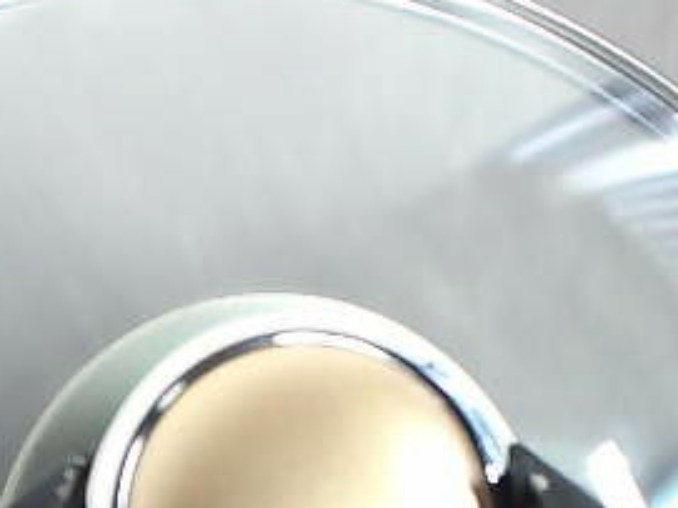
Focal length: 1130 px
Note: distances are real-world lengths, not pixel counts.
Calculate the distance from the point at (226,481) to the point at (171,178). roughly 55.0 centimeters
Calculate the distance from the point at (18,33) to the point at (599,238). roughly 37.9 centimeters
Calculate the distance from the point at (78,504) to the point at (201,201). roughly 53.0 centimeters
